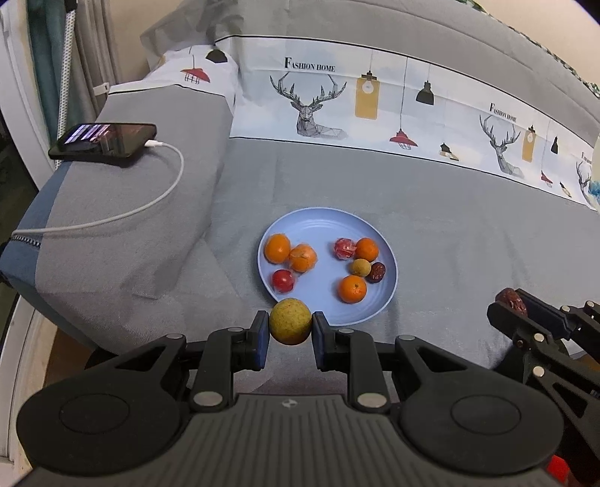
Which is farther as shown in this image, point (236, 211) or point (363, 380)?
point (236, 211)

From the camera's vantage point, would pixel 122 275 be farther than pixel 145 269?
No

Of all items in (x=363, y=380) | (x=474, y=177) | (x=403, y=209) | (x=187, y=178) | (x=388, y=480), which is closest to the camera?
(x=388, y=480)

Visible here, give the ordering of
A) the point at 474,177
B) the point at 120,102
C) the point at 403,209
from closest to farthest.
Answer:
the point at 120,102
the point at 403,209
the point at 474,177

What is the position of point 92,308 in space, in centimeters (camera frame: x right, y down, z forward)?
(-17.4, 4.9, 19.4)

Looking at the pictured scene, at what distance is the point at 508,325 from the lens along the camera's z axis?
0.139 metres

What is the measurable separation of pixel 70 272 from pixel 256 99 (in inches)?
23.97

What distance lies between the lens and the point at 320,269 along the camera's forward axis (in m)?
0.399

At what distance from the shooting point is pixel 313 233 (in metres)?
0.435

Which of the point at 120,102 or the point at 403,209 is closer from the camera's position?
the point at 120,102

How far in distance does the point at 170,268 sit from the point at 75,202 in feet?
0.438

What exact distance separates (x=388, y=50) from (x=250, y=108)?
39.5cm

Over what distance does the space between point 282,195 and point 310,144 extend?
186mm

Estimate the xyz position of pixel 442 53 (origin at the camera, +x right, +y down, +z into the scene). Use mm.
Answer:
(403, -536, 531)

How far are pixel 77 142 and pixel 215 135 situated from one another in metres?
0.220

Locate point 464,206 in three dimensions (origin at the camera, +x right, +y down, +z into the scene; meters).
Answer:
(0.376, -0.098, 0.524)

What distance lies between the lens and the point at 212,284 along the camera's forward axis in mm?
341

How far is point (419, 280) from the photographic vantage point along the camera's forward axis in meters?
0.405

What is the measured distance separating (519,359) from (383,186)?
0.416 m

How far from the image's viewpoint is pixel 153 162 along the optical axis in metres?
0.298

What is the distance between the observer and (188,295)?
29.6 centimetres

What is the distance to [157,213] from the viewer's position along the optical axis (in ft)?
0.893

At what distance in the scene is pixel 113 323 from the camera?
0.202 m
